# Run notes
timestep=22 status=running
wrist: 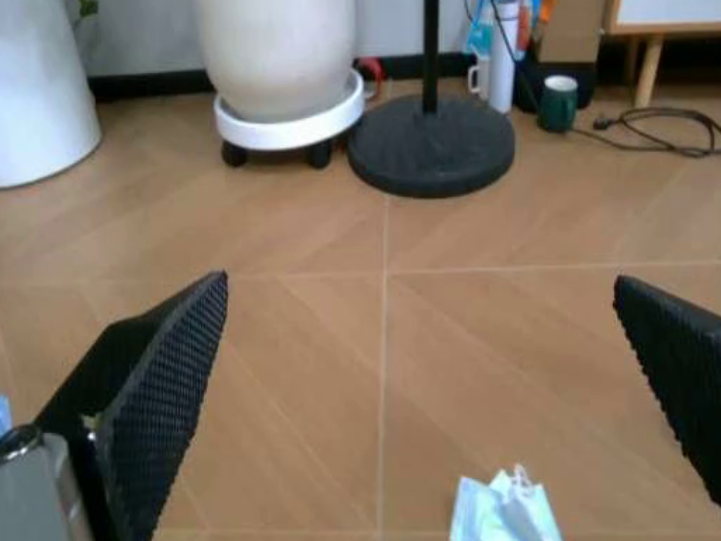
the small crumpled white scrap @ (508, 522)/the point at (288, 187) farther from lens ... The point at (288, 187).
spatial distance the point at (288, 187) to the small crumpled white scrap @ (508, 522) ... 78.3 centimetres.
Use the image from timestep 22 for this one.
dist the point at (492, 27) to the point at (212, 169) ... 83.0 centimetres.
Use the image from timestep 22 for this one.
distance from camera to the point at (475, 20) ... 134.3 centimetres.
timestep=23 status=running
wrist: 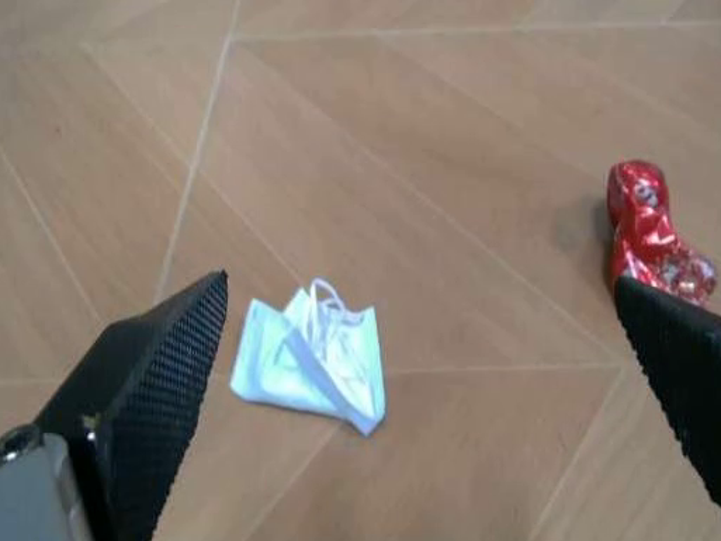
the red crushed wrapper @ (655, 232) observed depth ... 37.6 centimetres.
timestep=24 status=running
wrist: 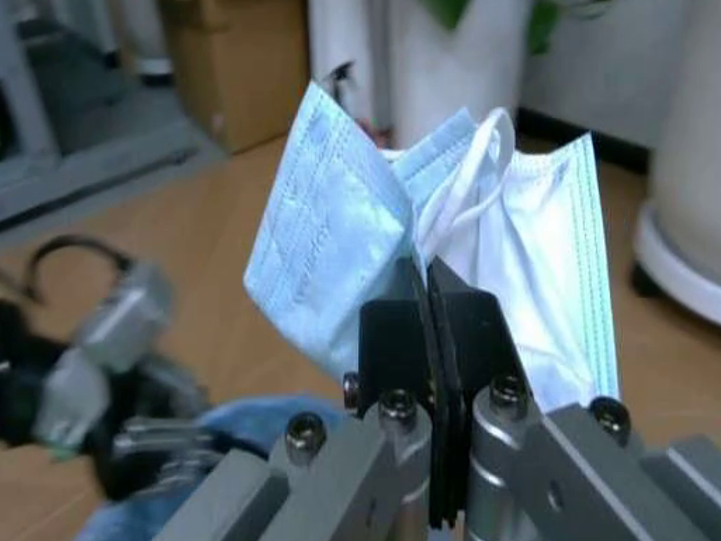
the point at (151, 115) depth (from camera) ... 174.9 centimetres.
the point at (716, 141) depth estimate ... 72.2 centimetres.
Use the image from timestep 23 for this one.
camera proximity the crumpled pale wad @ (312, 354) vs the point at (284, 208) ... The crumpled pale wad @ (312, 354).
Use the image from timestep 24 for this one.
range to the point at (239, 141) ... 156.2 centimetres.
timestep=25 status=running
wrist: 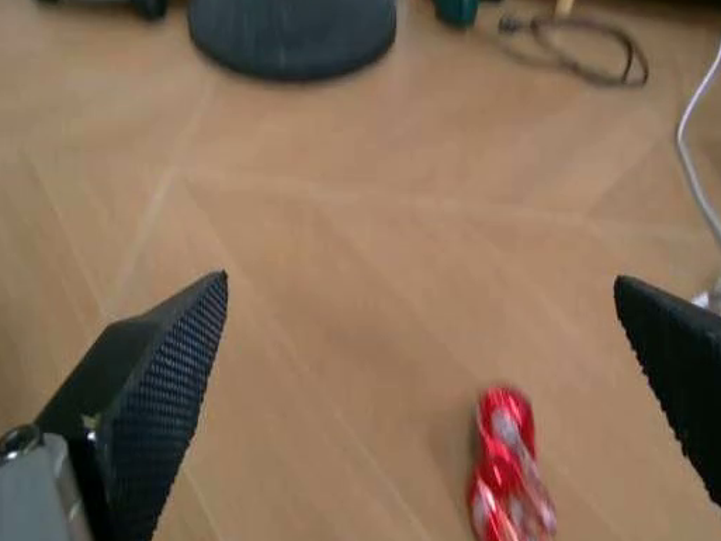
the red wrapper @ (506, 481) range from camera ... 39.9 centimetres.
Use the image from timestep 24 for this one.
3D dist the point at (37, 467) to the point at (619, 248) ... 122.8 centimetres.
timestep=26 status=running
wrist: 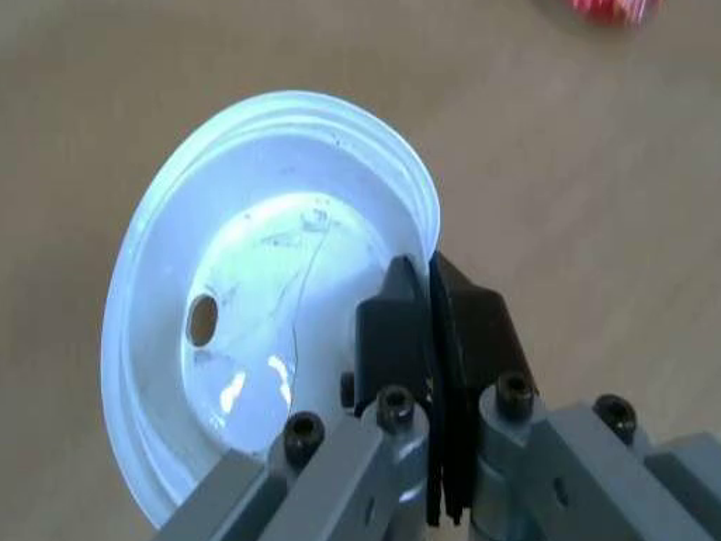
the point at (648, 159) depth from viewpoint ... 20.9 centimetres.
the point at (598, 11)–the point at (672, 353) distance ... 12.4 centimetres.
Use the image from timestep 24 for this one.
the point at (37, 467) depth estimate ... 74.9 centimetres.
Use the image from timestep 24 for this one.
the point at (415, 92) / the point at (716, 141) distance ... 68.6 centimetres.
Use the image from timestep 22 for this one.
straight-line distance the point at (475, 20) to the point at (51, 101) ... 117.9 centimetres.
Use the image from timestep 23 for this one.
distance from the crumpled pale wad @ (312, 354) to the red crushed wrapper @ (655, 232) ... 29.7 centimetres.
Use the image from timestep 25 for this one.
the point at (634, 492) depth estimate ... 43.7 centimetres.
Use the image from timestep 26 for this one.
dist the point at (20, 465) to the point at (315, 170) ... 13.8 centimetres.
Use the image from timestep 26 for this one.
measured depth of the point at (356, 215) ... 15.4 centimetres.
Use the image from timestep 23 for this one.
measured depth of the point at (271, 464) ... 34.6 centimetres.
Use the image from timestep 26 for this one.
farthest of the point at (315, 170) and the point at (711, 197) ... The point at (711, 197).
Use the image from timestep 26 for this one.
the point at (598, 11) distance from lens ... 21.4 centimetres.
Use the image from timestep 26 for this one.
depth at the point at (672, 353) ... 18.5 centimetres.
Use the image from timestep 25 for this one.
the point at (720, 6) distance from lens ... 112.9 centimetres.
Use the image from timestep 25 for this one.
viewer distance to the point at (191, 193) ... 64.8 centimetres.
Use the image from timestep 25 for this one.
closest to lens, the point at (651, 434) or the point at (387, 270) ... The point at (651, 434).
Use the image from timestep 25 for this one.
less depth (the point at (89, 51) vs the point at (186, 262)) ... The point at (186, 262).
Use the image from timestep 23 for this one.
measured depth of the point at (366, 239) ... 44.8 centimetres.
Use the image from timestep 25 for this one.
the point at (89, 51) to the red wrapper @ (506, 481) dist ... 90.5 centimetres.
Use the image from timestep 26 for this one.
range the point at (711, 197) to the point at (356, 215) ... 17.2 centimetres.
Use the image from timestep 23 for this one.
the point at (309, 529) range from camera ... 32.2 centimetres.
